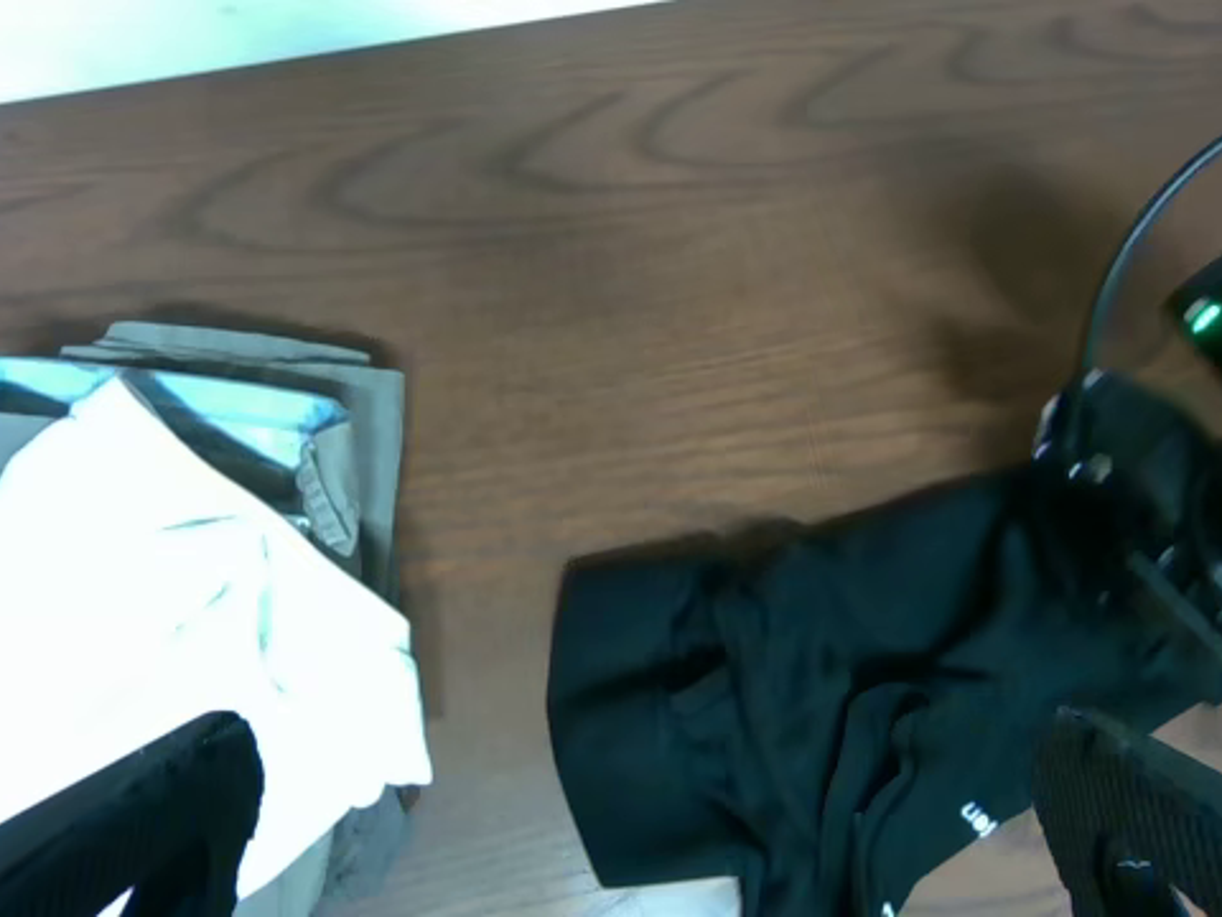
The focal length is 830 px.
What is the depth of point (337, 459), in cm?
37.8
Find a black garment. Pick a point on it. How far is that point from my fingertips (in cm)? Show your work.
Where the fingertips would meet: pixel (642, 752), depth ≈ 9.5 cm
Black garment: pixel (805, 699), depth ≈ 44.2 cm
Ahead = object depth - fingertip depth = 44.2 - 9.5 = 34.7 cm
Right of the fingertips ≈ 8.4 cm
Down from the fingertips ≈ 9.4 cm
Total distance = sqrt(ahead^2 + right^2 + down^2) = sqrt(34.7^2 + 8.4^2 + 9.4^2) = 36.9 cm
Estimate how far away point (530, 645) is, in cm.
45.9
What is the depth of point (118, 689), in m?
0.333
